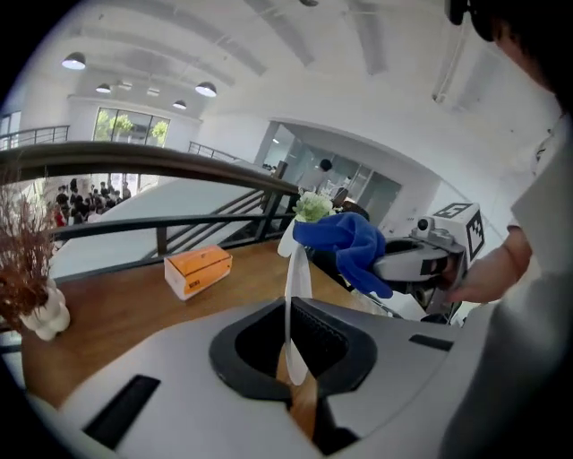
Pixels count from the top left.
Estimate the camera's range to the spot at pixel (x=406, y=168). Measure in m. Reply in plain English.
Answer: The camera sees the spot at pixel (x=406, y=168) at a depth of 2.43 metres.
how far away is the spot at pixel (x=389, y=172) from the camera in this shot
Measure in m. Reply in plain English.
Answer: The spot at pixel (x=389, y=172) sits 2.80 metres from the camera.
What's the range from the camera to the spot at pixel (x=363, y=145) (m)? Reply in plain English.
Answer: From the lens, the spot at pixel (x=363, y=145) is about 2.80 metres away.
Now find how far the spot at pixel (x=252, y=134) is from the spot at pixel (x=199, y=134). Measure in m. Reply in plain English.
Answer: The vector from the spot at pixel (x=199, y=134) to the spot at pixel (x=252, y=134) has a length of 3.91 metres.
